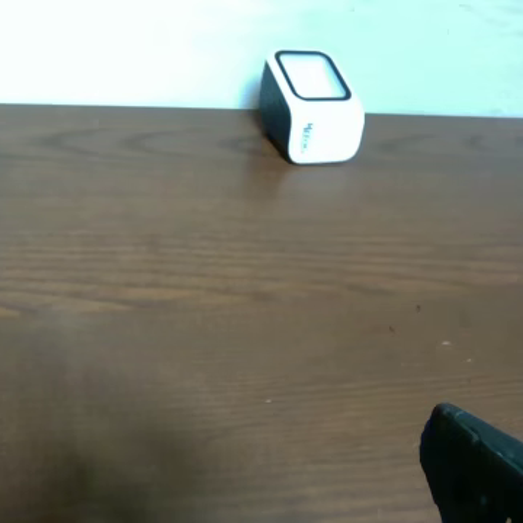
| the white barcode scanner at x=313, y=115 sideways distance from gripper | 12.0 centimeters right. |
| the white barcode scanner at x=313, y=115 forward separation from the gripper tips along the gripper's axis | 42.8 centimeters. |
